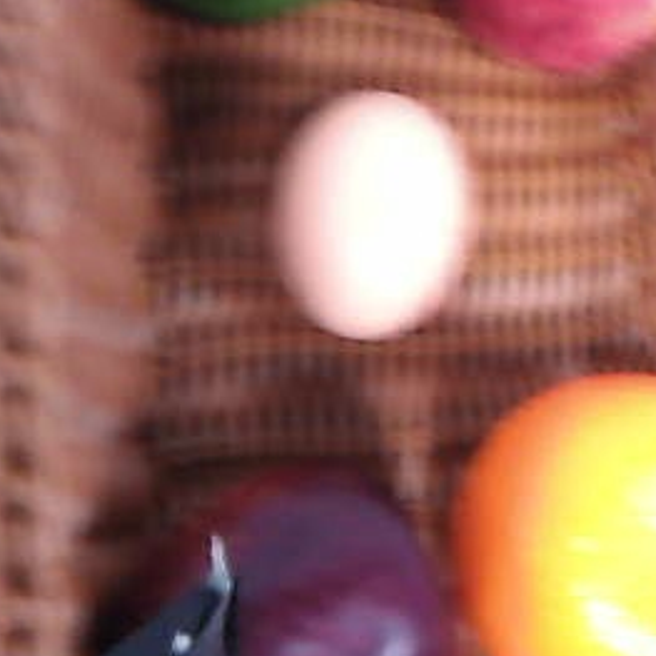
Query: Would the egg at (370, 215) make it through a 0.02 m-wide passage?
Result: No.
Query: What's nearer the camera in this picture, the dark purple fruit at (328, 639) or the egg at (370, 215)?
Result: The dark purple fruit.
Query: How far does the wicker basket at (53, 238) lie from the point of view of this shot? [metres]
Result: ~0.213 m.
